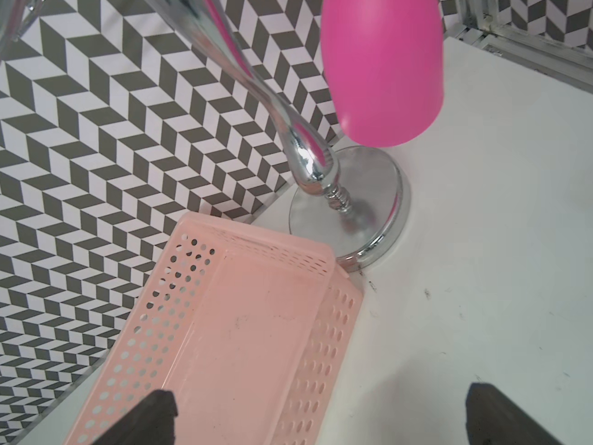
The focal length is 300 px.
### Along the tool's pointing axis, how far past the tip is the salmon-pink basket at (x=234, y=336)?
approx. 20.8 centimeters

### lateral delta fingertips to the salmon-pink basket
8.3 centimeters to the left

